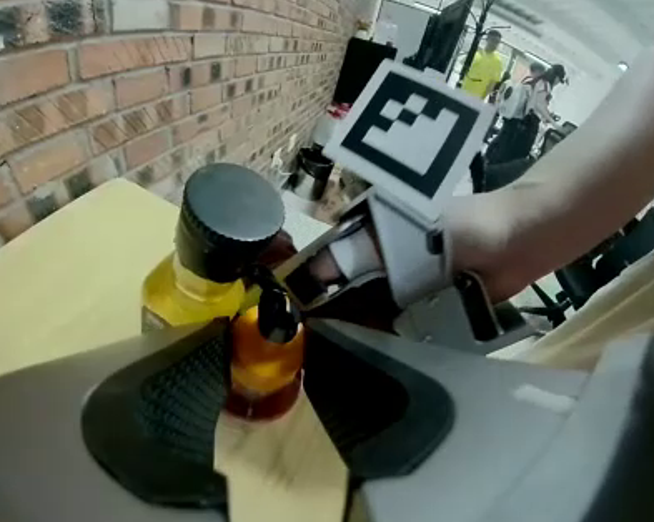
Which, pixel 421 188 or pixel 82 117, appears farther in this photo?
pixel 82 117

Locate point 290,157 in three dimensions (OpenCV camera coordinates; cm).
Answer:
(-20.5, -62.4, 141.2)

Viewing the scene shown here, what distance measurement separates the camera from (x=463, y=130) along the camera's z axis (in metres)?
0.105

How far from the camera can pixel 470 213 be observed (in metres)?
0.125

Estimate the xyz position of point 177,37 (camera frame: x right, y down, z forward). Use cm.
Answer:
(-24.6, -38.6, 27.0)

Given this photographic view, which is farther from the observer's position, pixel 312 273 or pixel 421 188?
pixel 312 273

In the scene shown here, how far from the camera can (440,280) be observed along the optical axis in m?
0.119

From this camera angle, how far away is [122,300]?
0.214 m

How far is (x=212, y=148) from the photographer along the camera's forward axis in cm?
57.8

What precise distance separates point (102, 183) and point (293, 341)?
42.8cm

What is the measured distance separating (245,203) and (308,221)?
57.63 inches

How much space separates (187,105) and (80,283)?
1.352ft

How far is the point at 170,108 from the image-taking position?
0.358 metres

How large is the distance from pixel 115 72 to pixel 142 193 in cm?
19.7

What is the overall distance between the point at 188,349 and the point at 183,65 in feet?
1.704

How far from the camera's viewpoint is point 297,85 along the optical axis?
0.975 m

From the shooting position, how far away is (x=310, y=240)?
1431 mm

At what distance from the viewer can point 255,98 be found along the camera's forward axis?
0.668 metres

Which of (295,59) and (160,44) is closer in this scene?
(160,44)

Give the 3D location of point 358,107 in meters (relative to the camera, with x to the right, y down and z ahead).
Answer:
(0.019, -0.076, 0.113)

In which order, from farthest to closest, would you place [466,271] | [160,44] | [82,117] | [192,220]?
1. [160,44]
2. [82,117]
3. [466,271]
4. [192,220]

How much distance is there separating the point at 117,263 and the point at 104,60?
288mm

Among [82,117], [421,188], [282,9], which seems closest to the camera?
[421,188]
